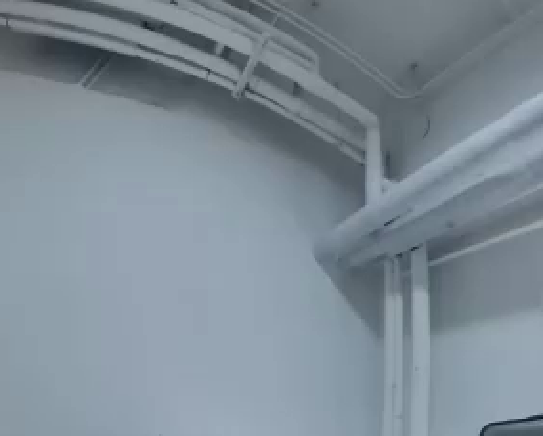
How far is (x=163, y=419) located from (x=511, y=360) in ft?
4.98

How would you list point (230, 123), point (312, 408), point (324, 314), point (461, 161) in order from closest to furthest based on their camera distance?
point (461, 161) < point (312, 408) < point (324, 314) < point (230, 123)

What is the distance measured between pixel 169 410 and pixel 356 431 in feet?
3.43

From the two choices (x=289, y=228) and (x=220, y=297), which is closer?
(x=220, y=297)

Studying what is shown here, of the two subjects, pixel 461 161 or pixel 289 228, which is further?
pixel 289 228

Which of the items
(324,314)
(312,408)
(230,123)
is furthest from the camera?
(230,123)

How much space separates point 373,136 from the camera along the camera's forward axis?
5.408 feet

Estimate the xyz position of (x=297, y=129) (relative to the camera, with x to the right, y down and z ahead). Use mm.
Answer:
(178, -663, 2203)

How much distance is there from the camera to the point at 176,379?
108.9 centimetres

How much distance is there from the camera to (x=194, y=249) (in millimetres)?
1422

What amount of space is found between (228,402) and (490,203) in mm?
1450

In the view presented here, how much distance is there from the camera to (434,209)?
117.2cm

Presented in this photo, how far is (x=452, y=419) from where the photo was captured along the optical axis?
0.93 metres

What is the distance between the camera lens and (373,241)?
1.49 m

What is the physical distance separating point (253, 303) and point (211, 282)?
9.23 inches

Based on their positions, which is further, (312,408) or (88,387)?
(312,408)

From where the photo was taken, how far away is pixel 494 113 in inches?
52.29

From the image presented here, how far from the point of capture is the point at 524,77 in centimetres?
123.6

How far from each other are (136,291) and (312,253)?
3.258 ft

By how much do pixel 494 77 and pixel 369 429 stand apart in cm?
226.6

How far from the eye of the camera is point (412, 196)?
3.720 feet

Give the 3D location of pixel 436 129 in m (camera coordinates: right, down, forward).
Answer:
(0.989, -0.608, 1.661)

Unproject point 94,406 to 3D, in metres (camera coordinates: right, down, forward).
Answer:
(-0.733, 0.669, 0.908)
